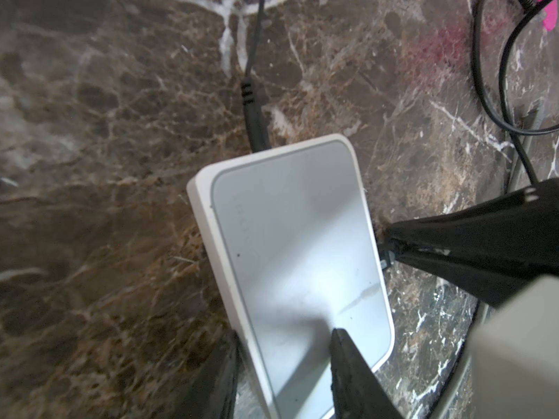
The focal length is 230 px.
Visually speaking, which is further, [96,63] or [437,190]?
[437,190]

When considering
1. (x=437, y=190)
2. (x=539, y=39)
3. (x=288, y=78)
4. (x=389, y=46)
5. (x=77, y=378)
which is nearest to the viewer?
(x=77, y=378)

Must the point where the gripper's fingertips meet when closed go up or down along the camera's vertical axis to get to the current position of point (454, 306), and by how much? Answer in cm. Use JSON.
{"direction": "down", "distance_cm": 2.2}

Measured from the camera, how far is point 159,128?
87 mm

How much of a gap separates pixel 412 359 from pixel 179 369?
15.1 cm

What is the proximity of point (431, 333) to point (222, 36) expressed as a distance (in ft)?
0.710

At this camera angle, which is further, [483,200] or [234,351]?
[483,200]

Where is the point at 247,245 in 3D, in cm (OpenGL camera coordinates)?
(-1.1, -1.1, -7.9)

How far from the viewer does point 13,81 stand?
0.070 metres

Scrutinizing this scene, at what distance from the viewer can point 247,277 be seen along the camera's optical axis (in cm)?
7.9

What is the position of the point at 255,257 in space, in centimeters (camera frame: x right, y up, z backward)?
(-0.8, -1.5, -8.0)

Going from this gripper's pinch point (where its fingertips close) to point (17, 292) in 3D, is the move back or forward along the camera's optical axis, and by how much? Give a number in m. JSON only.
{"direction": "back", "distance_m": 0.025}

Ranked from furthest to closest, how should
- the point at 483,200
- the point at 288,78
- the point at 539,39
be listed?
1. the point at 539,39
2. the point at 483,200
3. the point at 288,78

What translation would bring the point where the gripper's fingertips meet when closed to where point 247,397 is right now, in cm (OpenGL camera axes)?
(-1.4, -2.5, -0.8)

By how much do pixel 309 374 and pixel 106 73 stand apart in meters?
0.124

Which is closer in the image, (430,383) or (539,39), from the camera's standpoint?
(430,383)

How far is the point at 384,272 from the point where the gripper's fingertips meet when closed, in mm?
83

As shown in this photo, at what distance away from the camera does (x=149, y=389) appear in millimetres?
85

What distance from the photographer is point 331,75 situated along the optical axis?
12.7cm

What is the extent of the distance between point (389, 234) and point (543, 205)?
0.068m

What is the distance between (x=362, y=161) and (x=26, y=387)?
160mm

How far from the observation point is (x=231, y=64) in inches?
3.96

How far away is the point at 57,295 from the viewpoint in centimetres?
7.4

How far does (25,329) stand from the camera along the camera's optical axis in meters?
0.070

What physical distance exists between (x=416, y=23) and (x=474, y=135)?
10.6 cm

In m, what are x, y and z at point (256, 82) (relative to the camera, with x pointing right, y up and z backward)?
(-0.010, 0.053, -0.106)

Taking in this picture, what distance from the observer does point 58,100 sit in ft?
0.244
